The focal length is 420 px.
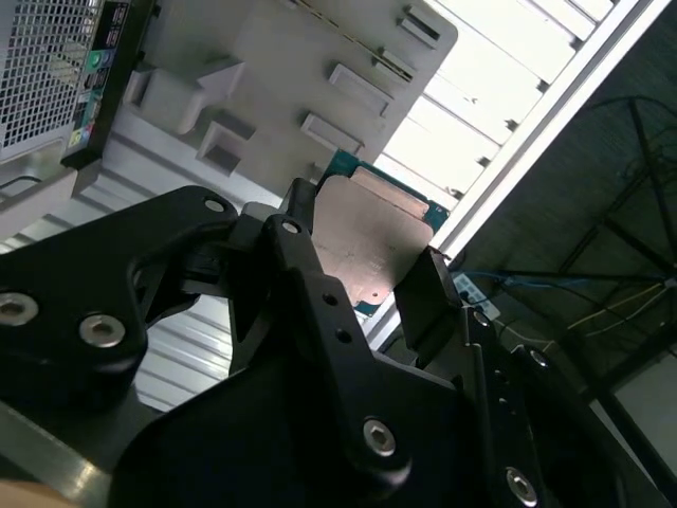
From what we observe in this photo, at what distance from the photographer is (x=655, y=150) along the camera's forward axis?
1.216 m

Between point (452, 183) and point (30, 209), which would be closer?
point (30, 209)

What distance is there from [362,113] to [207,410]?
0.344 m

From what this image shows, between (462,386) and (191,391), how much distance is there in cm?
53.3

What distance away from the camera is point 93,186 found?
0.415m

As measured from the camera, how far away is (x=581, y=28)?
0.345 m

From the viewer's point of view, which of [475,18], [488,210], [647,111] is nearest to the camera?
[475,18]

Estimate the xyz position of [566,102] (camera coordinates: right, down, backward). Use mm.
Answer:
(205, -134, -370)

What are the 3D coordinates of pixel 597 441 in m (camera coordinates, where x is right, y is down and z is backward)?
(0.056, 0.041, -0.089)

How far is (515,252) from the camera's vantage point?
1.372 metres

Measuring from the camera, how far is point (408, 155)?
39.6 cm

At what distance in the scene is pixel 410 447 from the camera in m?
0.062

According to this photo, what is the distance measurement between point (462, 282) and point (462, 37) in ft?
3.771

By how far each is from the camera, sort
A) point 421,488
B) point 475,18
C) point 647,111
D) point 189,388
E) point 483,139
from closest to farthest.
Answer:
point 421,488, point 475,18, point 483,139, point 189,388, point 647,111

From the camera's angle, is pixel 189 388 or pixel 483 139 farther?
pixel 189 388

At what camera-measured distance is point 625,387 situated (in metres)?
1.236

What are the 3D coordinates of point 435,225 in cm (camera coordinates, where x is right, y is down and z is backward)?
(3.4, -0.9, -14.3)

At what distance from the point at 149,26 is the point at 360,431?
0.386 m

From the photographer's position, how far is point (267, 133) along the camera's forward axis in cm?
38.1

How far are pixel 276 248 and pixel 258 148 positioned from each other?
1.024 ft

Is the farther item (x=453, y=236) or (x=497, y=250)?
(x=497, y=250)

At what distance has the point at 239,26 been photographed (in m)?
0.341

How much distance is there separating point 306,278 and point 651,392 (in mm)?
1460
